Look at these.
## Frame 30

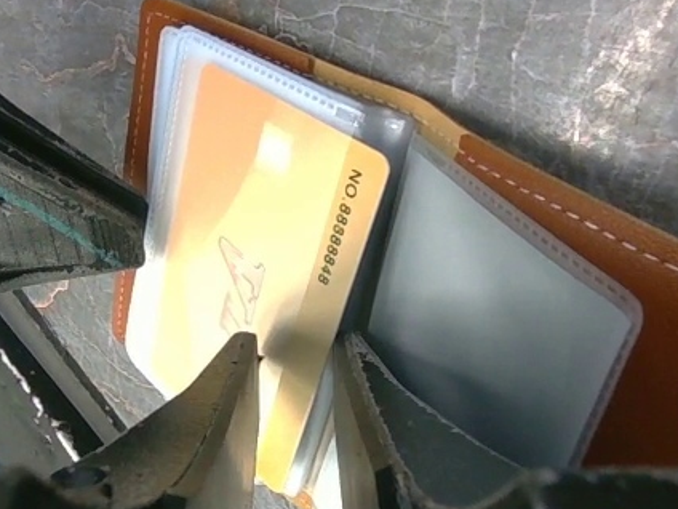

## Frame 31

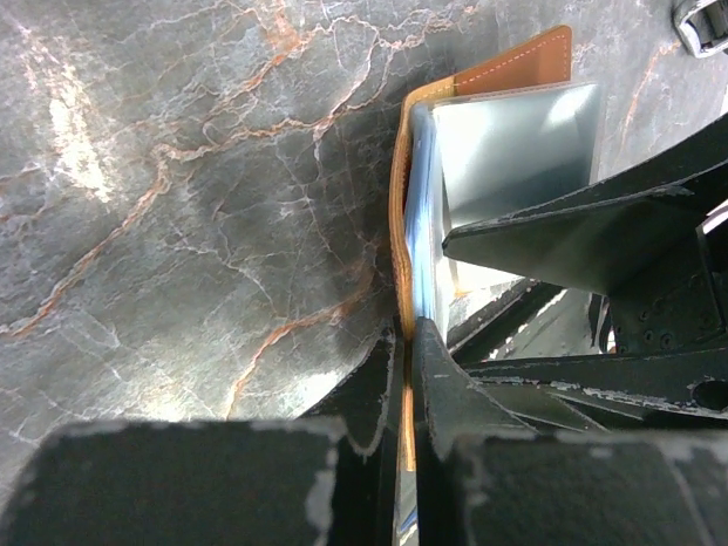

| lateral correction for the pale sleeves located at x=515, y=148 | right |
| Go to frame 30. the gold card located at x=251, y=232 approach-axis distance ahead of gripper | 1.9 centimeters |
